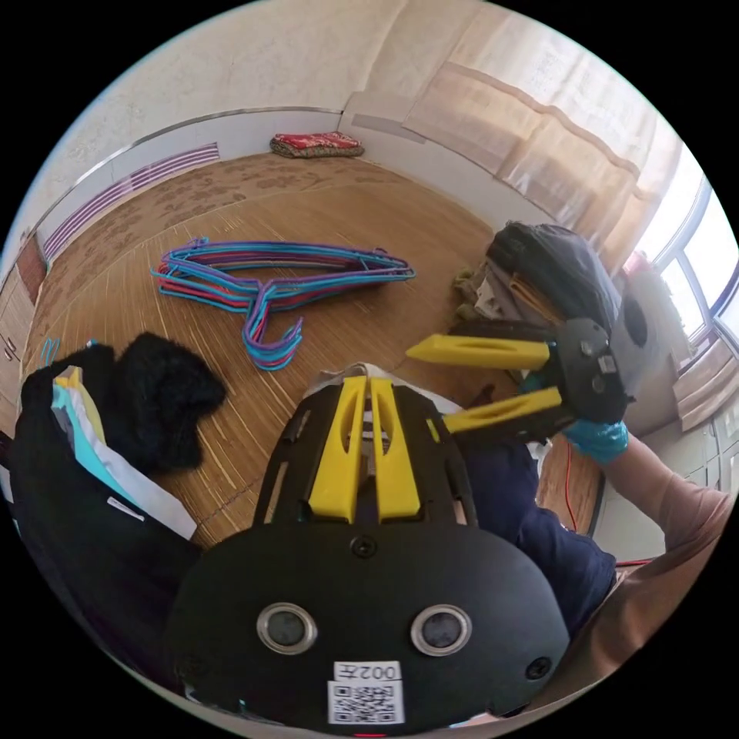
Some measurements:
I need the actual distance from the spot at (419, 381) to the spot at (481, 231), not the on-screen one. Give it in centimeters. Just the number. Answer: 96.4
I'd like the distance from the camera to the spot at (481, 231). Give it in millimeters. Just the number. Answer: 831
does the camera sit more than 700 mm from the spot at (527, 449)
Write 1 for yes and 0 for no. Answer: 0
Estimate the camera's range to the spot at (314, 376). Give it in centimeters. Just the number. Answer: 29.9
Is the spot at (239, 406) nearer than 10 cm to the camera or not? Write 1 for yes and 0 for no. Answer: 0
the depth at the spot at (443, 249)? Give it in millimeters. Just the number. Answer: 601
